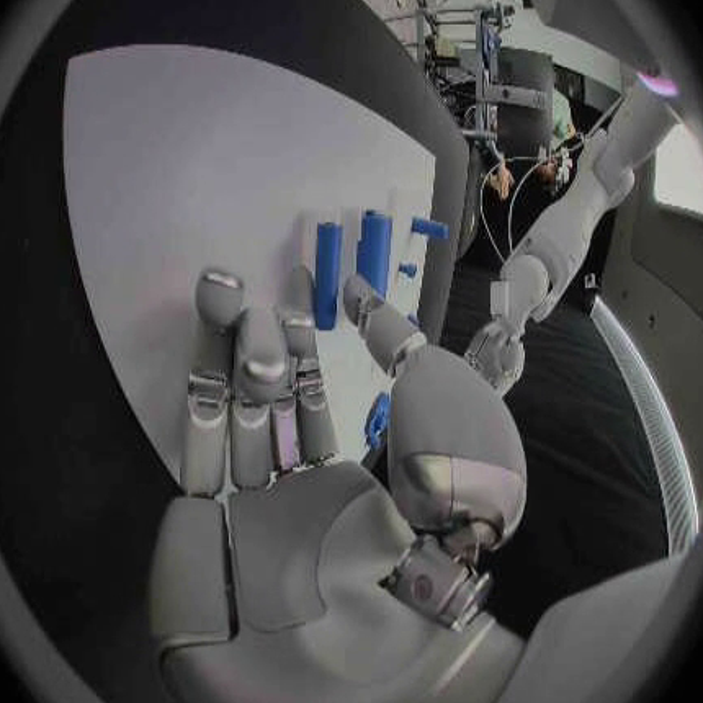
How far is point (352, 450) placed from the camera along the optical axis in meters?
0.304

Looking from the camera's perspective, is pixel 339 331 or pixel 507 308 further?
pixel 507 308

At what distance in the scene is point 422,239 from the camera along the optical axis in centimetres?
29.7

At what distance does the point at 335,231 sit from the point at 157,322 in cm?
9.6

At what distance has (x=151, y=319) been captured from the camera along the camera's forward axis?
0.067 metres

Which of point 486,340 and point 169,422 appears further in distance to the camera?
point 486,340

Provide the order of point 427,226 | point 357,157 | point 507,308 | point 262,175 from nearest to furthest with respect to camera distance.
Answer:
point 262,175, point 357,157, point 427,226, point 507,308

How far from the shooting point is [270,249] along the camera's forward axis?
0.350ft

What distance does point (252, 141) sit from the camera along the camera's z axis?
0.254 ft

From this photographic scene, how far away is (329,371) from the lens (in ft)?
0.630

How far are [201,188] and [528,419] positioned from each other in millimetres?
1409

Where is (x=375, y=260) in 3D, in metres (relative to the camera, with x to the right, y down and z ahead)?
(0.017, -0.050, 0.146)

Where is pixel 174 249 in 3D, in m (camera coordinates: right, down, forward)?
(-0.072, -0.033, 0.067)

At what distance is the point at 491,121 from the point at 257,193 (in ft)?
4.598

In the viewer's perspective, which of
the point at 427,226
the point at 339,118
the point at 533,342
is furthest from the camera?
the point at 533,342

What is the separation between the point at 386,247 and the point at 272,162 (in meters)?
0.088

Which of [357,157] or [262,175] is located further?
[357,157]

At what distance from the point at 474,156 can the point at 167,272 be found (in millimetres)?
1553

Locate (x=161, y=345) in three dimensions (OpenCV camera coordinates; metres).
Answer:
(-0.082, -0.001, 0.073)

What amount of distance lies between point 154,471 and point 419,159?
0.336 m

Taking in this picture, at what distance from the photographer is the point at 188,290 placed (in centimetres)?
7.8

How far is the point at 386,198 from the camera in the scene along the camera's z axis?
18.3 cm

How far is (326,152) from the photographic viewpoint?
114 millimetres
